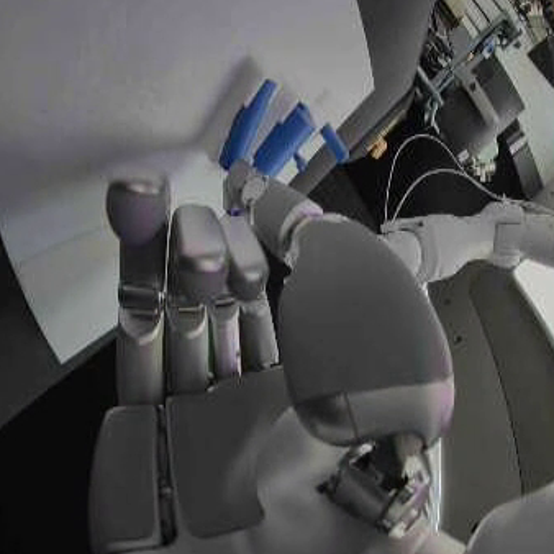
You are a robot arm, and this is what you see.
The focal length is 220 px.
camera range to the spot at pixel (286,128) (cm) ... 13.3
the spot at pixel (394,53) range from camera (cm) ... 20.4
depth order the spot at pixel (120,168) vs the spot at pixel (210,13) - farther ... spot at pixel (120,168)
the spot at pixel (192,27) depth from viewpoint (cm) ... 5.6
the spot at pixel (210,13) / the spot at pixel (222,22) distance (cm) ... 0.7
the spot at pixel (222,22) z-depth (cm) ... 6.2
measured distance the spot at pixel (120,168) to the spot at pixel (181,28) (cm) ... 6.4
